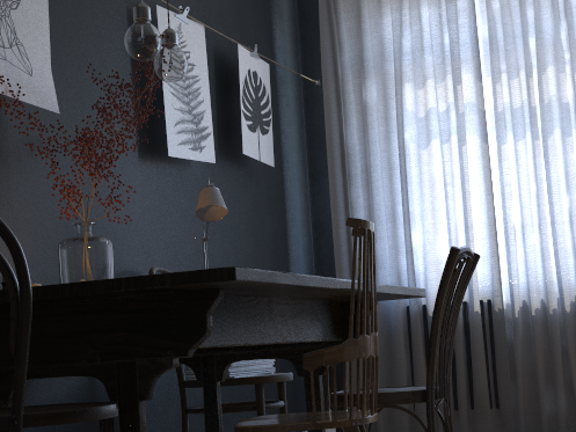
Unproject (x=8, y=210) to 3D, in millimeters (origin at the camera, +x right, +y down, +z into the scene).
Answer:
(-942, -19, 3490)

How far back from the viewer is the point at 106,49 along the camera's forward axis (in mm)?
4211

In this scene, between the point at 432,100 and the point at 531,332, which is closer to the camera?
the point at 531,332

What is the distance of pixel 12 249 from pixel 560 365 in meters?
3.96

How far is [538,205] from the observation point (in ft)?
18.2

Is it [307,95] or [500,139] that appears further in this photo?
[307,95]

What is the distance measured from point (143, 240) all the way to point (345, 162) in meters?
1.98

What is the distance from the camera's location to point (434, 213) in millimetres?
5789

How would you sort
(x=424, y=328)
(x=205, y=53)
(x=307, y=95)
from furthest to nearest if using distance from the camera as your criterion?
(x=307, y=95)
(x=424, y=328)
(x=205, y=53)

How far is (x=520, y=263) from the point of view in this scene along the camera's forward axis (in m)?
5.58

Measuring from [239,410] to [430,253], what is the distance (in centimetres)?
217

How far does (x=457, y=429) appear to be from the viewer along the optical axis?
5.65 m

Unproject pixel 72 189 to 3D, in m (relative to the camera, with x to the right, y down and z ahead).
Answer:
(-0.74, -0.09, 3.57)

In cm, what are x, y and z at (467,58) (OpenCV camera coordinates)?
(102, -89, 583)

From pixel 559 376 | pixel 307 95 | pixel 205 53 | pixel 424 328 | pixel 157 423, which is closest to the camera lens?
pixel 157 423

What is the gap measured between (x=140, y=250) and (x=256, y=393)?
0.82 metres

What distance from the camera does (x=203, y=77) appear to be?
4.82 metres

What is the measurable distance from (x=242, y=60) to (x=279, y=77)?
31.3 inches

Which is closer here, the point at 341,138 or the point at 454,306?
the point at 454,306

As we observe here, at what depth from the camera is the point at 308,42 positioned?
6.36m

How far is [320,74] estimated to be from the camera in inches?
248

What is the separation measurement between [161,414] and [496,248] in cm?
222

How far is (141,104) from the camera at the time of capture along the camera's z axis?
14.6 ft
